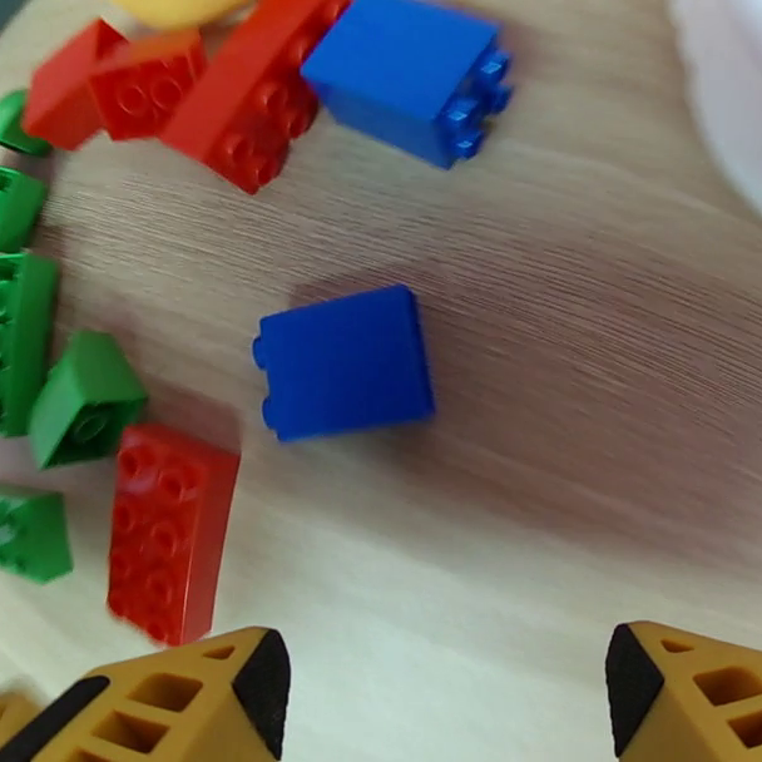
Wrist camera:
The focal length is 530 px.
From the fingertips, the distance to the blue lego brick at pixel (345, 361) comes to 7.0 centimeters.
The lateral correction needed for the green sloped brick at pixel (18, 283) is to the left.
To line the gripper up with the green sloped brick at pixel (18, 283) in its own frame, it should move 14.7 centimeters left and 5.9 centimeters up.
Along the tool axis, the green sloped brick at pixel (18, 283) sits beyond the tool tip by 7.6 centimeters.
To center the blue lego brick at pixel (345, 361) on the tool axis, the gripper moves 2.4 centimeters left and 3.5 centimeters up.
